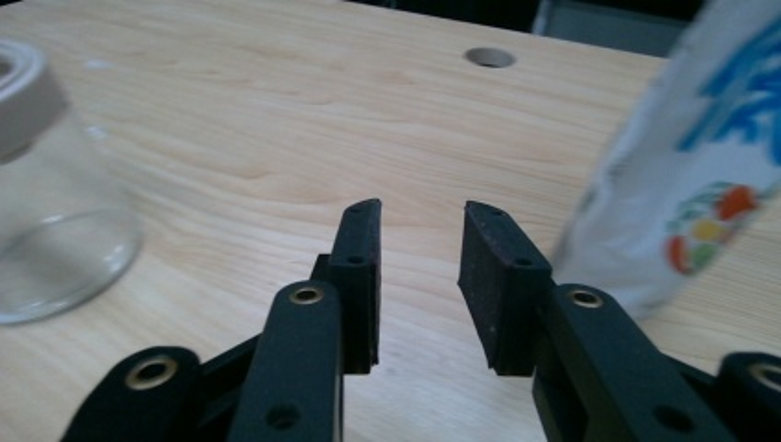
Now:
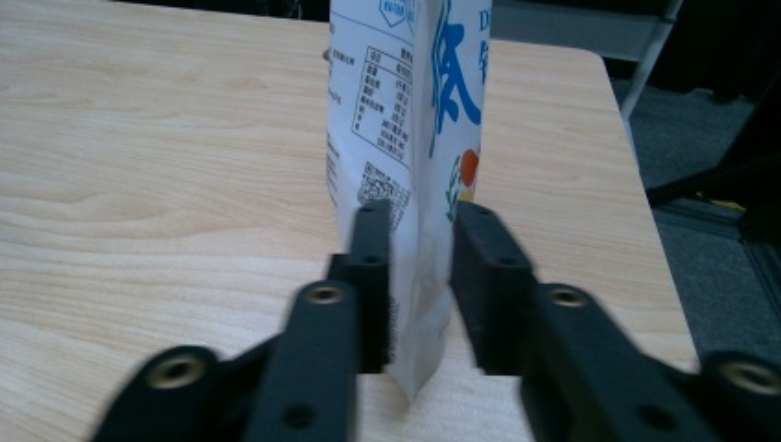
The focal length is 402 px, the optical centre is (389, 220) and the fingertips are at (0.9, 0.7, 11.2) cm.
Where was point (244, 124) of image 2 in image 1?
[398, 119]
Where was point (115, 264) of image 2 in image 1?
[300, 246]
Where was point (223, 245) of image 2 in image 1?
[401, 242]
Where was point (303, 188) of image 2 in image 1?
[468, 192]
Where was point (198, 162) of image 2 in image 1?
[361, 153]
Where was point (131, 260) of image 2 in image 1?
[315, 244]
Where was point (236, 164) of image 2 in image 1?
[398, 160]
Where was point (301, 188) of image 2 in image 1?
[466, 192]
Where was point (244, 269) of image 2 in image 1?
[426, 270]
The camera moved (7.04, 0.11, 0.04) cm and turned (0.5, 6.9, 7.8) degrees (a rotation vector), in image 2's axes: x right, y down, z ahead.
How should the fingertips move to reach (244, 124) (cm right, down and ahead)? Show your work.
Match in image 1: (398, 119)
Lens distortion: small
With the camera's turn undone = (398, 119) rotated by (-0.5, -6.9, -7.8) degrees = (336, 125)
Shift in x = 336 - 244 = 92 px
Pixels from centre = 336 - 389 = -53 px
Depth = (focal length × move right - pixels from centre × move ahead) / shift = (402 × 7.04 - (-53) × 0.04) / 92 = (2830.08 - (-2.12)) / 92 = 2832.2 / 92 = 30.8 cm
Right of the camera = (x - centre x) × depth / focal length = (244 - 389) × 30.8 / 402 = -11.1 cm
Down from the camera = (y - centre y) × depth / focal length = (124 - 220) × 30.8 / 402 = -7.4 cm
Offset = (right, down, depth) - fingertips = (-11.1, -7.4, 30.8) - (0.9, 0.7, 11.2) = (-12.0, -8.1, 19.6) cm
Is that point where the fingertips would close? no
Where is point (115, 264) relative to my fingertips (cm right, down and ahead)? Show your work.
Match in image 1: (300, 246)
Lens distortion: small
With the camera's turn undone = (300, 246) rotated by (-0.5, -6.9, -7.8) degrees = (252, 266)
Shift in x = 252 - 115 = 137 px
Pixels from centre = 252 - 389 = -137 px
Depth = (focal length × move right - pixels from centre × move ahead) / shift = (402 × 7.04 - (-137) × 0.04) / 137 = (2830.08 - (-5.48)) / 137 = 2835.56 / 137 = 20.7 cm
Right of the camera ≈ -14.3 cm
Down from the camera ≈ 2.3 cm
Offset = (right, down, depth) - fingertips = (-14.3, 2.3, 20.7) - (0.9, 0.7, 11.2) = (-15.2, 1.6, 9.5) cm
Is that point where the fingertips would close? no
